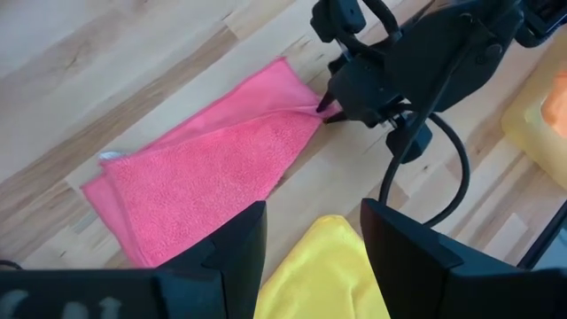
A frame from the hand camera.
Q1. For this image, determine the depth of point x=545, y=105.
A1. 0.371 metres

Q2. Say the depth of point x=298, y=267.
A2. 0.347 metres

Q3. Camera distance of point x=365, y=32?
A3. 0.412 metres

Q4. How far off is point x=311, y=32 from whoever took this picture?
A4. 0.396 metres

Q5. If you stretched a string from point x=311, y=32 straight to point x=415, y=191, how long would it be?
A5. 0.264 metres

